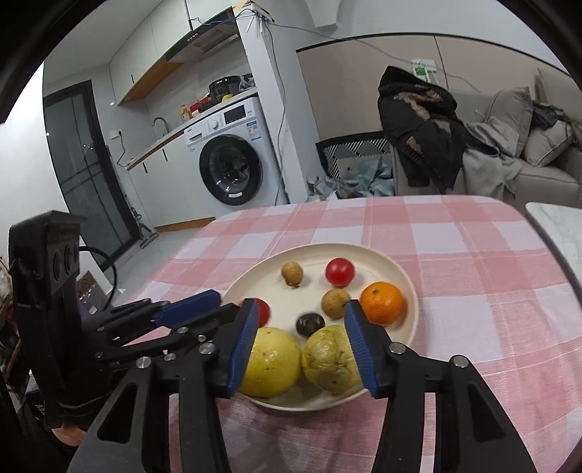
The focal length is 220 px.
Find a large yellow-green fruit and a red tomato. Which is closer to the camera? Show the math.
Large yellow-green fruit: at (273, 368), depth: about 13.0 cm
Red tomato: at (340, 271), depth: about 22.7 cm
Comparison: 13.0 < 22.7
Closer to the camera: large yellow-green fruit
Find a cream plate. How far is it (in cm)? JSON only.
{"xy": [263, 281], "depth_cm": 27.1}
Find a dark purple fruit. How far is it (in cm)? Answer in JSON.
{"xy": [310, 322], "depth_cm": 18.7}
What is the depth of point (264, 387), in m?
0.128
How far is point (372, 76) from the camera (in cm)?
114.9
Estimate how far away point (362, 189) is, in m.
1.371
